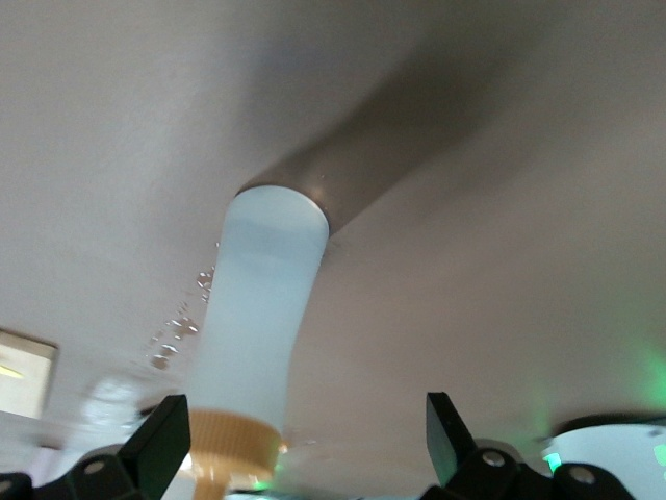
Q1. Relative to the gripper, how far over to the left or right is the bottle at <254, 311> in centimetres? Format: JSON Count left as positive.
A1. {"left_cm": 3.1}

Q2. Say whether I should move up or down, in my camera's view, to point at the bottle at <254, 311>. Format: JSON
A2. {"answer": "up"}

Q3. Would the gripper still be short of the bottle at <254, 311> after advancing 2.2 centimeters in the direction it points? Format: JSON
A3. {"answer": true}

